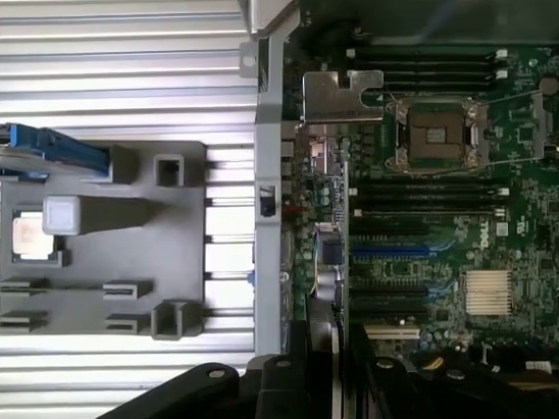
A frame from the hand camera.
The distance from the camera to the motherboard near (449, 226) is 39.6 cm.
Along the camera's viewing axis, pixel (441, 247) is 39.6 cm out.
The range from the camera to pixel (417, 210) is 39.6 cm.
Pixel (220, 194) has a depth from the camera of 42.7 cm.
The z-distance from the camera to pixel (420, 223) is 39.7 cm.
